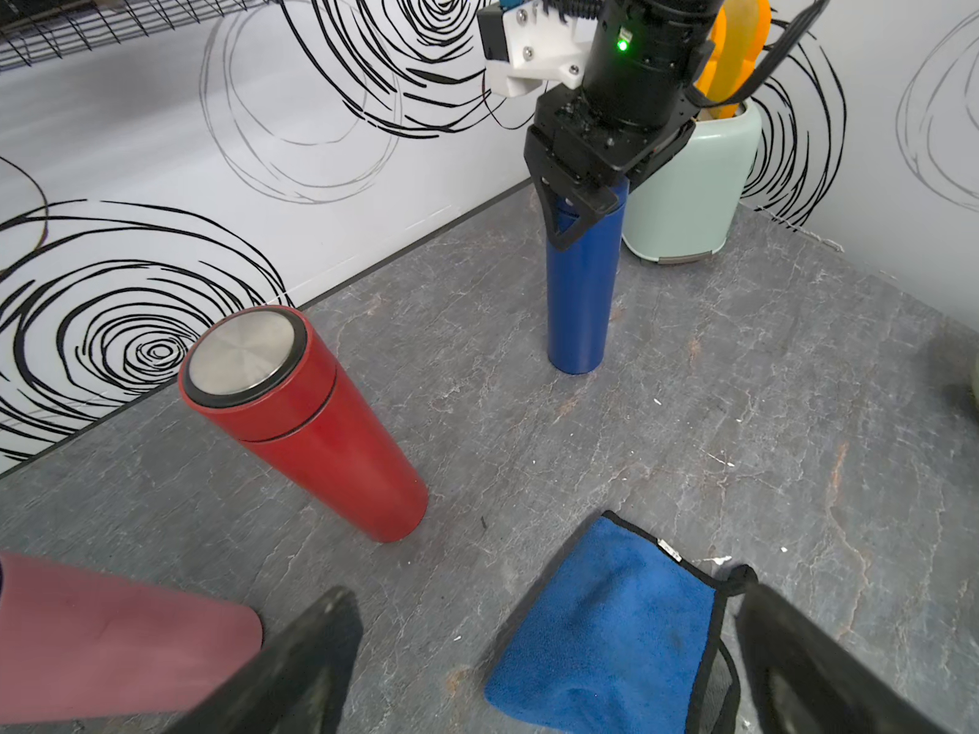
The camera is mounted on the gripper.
Q: what side of the steel lid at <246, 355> is the gripper on, horizontally speaking, in this image?
A: Right
Q: Along the image's horizontal axis, which side of the jaws does the blue cloth at <596, 668> fall on?
A: Right
Q: To move toward the blue cloth at <596, 668>, should the gripper go up or down in the image?
A: Down
